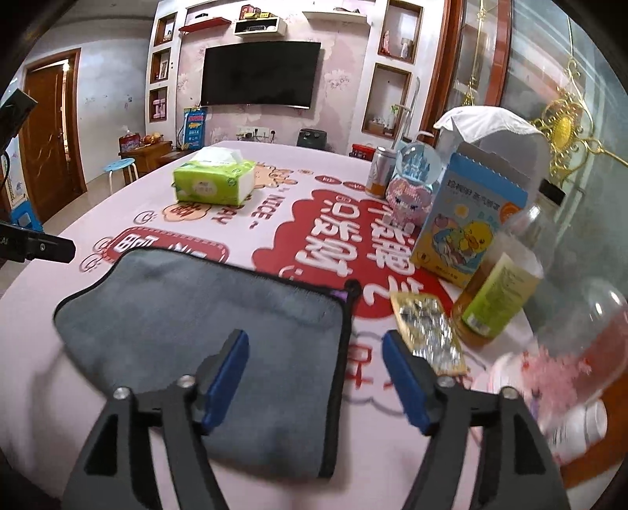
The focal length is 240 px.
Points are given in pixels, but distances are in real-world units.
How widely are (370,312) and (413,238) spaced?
0.213m

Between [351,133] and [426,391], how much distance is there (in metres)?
2.062

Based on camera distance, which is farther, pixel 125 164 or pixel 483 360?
pixel 125 164

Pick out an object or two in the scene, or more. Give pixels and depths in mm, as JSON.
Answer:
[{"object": "amber bottle", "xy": [499, 290], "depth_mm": 189}, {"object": "snow globe", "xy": [414, 165], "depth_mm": 440}, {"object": "blue duck box", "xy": [467, 228], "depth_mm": 272}, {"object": "foil blister pack", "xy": [430, 330], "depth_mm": 242}, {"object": "can", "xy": [379, 173], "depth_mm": 489}]

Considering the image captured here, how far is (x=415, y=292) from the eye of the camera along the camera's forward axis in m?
0.291

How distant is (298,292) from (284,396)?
12.0 cm

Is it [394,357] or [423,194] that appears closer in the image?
[394,357]

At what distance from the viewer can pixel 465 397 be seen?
0.199ft

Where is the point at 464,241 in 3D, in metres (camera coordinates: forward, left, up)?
(0.284, -0.204, 0.040)

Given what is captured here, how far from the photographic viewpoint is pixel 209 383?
0.229 ft

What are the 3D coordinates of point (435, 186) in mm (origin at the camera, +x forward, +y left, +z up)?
(421, -241, 168)

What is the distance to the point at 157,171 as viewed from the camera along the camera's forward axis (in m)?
0.517

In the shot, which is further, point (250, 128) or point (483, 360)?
point (250, 128)

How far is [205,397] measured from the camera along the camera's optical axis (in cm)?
6.4

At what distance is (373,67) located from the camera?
1.347m

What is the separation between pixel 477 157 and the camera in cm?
23.0

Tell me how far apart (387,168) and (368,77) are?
162.1 cm

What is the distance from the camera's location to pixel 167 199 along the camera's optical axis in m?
0.396
